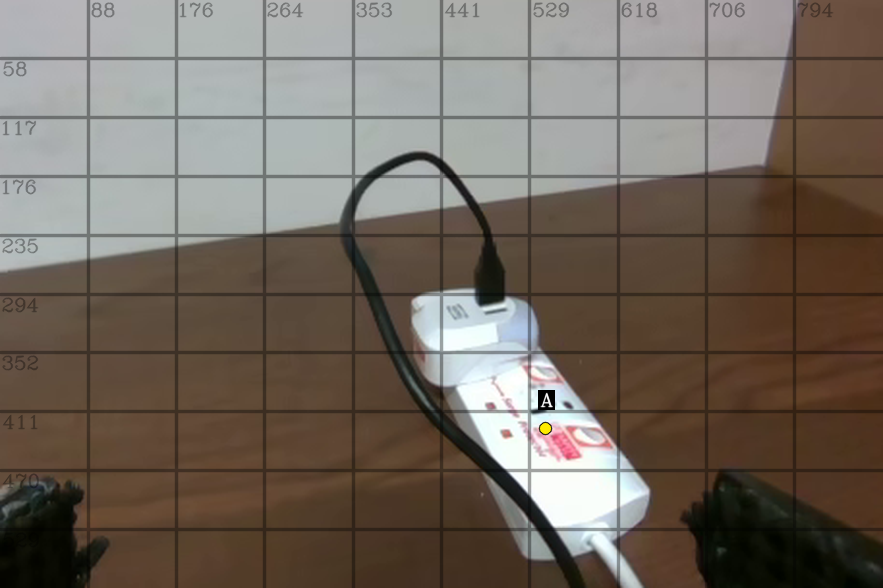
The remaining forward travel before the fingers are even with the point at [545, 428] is 191 mm.
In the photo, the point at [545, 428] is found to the right of the gripper.
